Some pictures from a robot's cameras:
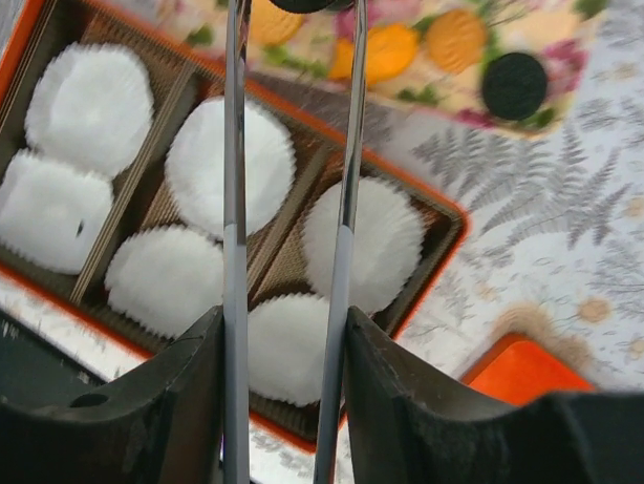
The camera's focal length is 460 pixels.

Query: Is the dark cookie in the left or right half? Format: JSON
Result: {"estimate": "right"}
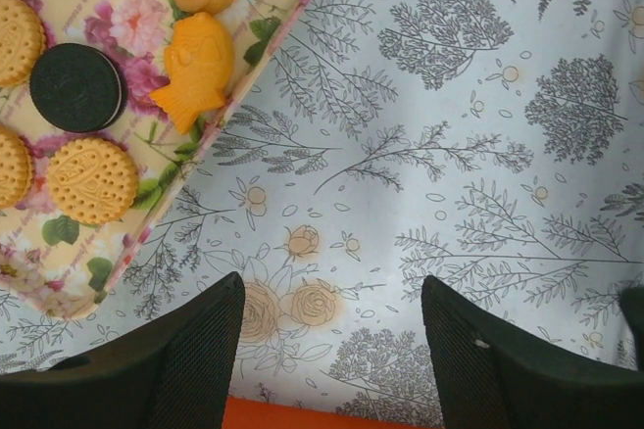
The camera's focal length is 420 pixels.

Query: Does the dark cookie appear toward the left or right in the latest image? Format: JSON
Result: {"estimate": "left"}
